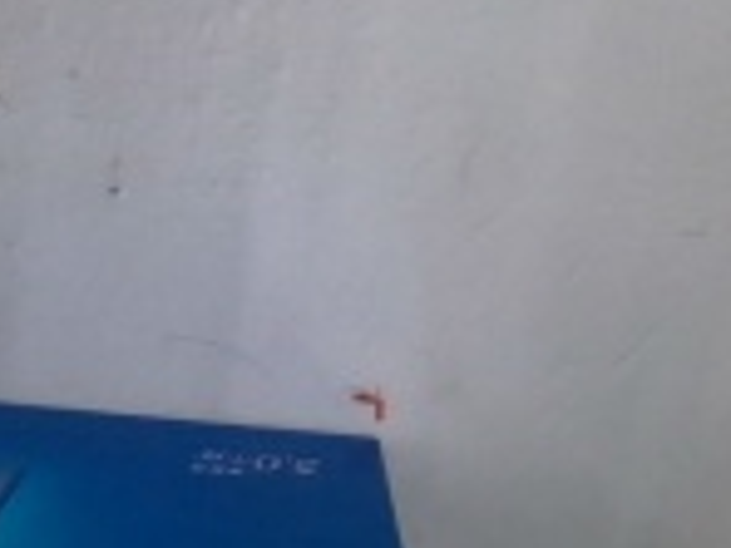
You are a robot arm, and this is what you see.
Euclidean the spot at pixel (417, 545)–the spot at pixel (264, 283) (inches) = 4
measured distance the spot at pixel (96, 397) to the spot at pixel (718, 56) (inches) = 8
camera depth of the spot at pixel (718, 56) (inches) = 12
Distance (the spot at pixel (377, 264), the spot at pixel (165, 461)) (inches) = 3
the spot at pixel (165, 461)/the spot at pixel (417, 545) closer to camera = spot at pixel (165, 461)
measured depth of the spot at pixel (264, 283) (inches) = 12
